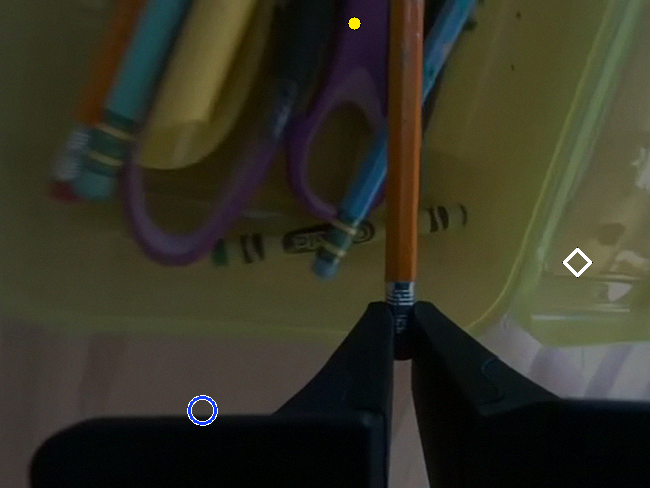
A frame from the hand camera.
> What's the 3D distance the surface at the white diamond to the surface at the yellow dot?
~13.8 cm
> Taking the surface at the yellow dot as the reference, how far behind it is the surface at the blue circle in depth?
~4.4 cm
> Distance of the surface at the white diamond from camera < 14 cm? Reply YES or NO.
NO
